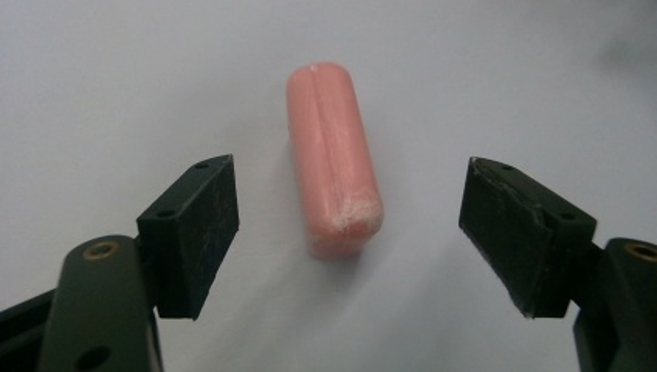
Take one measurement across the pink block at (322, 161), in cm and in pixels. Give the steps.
Physical size ≈ 3.0 cm
Endpoints: (297, 168), (368, 151)
Apparent size = sqrt((368 - 297)^2 + (168 - 151)^2) = 73 px
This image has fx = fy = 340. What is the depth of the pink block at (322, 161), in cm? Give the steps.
Distance from the camera = focal length * physical size / apparent size = 340 * 3.0 / 73 = 14.0 cm
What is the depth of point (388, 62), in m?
0.218
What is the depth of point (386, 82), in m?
0.212
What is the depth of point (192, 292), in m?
0.079
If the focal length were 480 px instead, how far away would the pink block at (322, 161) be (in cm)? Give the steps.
Distance from the camera = focal length * physical size / apparent size = 480 * 3.0 / 73 = 19.7 cm
